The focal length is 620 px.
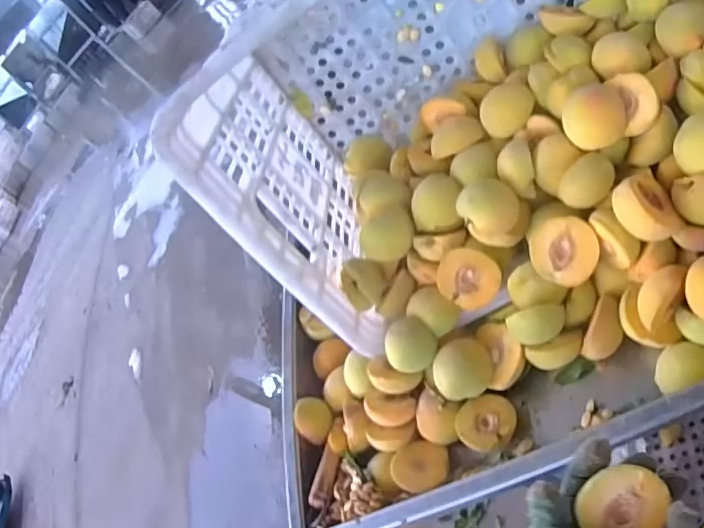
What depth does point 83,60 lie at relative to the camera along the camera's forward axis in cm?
988.2

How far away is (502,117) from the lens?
1.991 feet

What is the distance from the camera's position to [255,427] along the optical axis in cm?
149.5

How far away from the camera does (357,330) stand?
63.6 centimetres

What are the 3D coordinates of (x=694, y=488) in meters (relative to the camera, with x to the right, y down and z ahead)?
(0.489, 0.334, 0.756)

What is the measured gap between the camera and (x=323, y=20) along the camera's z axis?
2.286ft

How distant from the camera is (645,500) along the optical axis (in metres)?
0.317

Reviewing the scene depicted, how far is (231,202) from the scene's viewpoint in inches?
21.52

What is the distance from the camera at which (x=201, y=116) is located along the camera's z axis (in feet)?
1.822

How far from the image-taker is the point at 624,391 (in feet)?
1.718
